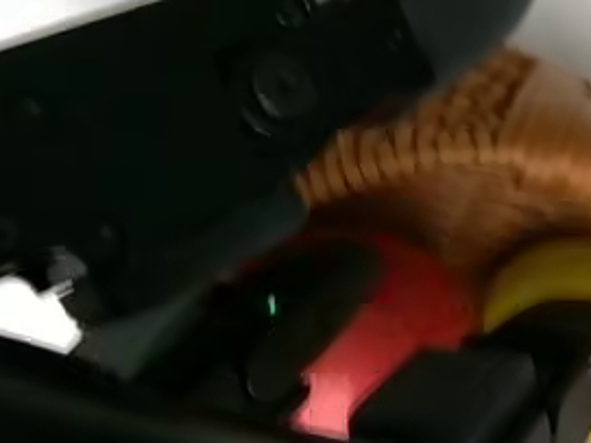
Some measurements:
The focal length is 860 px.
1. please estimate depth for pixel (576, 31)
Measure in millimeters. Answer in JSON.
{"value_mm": 235}
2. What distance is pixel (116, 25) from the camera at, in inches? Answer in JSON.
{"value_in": 3.3}
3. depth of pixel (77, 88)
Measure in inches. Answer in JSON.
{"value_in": 3.3}
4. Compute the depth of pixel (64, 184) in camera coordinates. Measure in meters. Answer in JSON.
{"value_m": 0.082}
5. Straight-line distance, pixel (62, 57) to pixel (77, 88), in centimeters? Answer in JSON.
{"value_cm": 0.3}
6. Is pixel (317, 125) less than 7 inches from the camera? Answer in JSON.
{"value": true}
